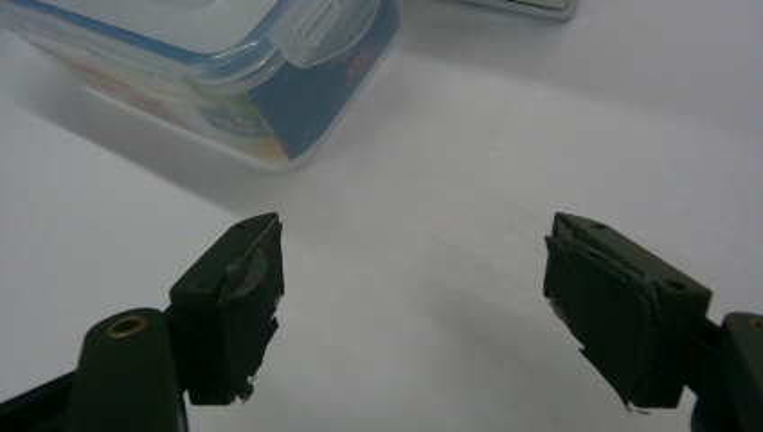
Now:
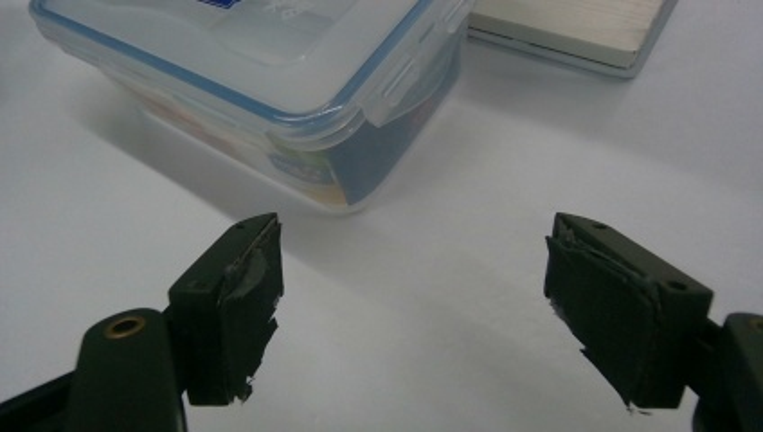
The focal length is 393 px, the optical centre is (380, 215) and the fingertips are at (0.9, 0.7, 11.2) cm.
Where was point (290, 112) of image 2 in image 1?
[203, 52]
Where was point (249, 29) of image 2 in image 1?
out of view
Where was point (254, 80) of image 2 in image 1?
[168, 25]
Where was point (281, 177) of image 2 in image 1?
[219, 136]
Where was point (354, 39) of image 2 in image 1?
out of view
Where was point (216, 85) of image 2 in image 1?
[130, 34]
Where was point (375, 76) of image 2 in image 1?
[290, 13]
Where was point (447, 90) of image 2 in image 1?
[385, 43]
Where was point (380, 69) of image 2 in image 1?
[295, 6]
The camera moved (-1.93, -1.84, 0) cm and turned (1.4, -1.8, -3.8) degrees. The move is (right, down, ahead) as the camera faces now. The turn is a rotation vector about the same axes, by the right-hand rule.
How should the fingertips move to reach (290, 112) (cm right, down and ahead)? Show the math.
Same point in image 1: (203, 52)
Lens distortion: small
With the camera's turn undone = (203, 52) rotated by (-1.4, 1.8, 3.8) degrees = (230, 55)
Parallax in x = 230 - 290 = -60 px
Pixels from centre = 230 - 380 = -150 px
Depth = (focal length * move right - pixels from centre * move ahead) / parallax = (393 * (-1.93) - (-150) * 0) / (-60) = (-758.49 - 0) / (-60) = -758.49 / (-60) = 12.6 cm
Right of the camera = (x - centre x) * depth / focal length = (290 - 380) * 12.6 / 393 = -2.9 cm
Down from the camera = (y - centre y) * depth / focal length = (112 - 215) * 12.6 / 393 = -3.3 cm
From the fingertips = (right, down, depth) - fingertips = (-2.9, -3.3, 12.6) - (0.9, 0.7, 11.2) = (-3.8, -4.0, 1.4) cm
If I closed now, would that point be between the fingertips? no
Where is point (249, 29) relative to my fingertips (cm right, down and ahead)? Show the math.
Same point in image 1: out of view, so can't triangulate
Estimated depth ~ 14.7 cm
Right of the camera = (x - centre x) * depth / focal length = (249 - 380) * 14.7 / 393 = -4.9 cm
Down from the camera = (y - centre y) * depth / focal length = (29 - 215) * 14.7 / 393 = -7.0 cm
From the fingertips = (right, down, depth) - fingertips = (-4.9, -7.0, 14.7) - (0.9, 0.7, 11.2) = (-5.8, -7.7, 3.5) cm
If I closed now, would that point be between the fingertips? no
